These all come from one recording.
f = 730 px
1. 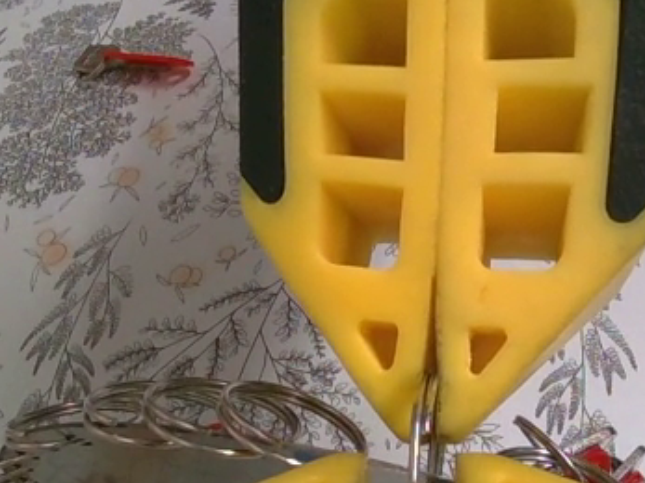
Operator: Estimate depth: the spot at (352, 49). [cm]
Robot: roughly 9.5 centimetres
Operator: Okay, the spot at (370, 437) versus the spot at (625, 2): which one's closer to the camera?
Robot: the spot at (625, 2)
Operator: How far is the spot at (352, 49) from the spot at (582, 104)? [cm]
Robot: roughly 3.1 centimetres
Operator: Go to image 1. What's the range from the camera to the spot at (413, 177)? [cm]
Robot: roughly 8.6 centimetres
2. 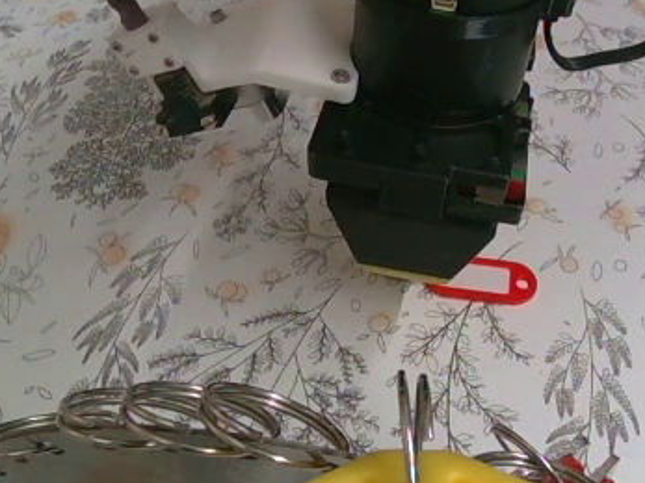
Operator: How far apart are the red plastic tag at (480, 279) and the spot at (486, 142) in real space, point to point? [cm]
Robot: roughly 10.7 centimetres
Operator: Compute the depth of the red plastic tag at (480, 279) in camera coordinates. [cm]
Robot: roughly 31.3 centimetres
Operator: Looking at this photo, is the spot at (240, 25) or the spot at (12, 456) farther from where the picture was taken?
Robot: the spot at (240, 25)
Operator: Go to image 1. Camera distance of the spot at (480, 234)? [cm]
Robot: roughly 8.5 centimetres
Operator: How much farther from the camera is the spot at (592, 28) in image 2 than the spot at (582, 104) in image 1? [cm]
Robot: 34.8 centimetres
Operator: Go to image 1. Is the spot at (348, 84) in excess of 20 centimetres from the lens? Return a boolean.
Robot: false
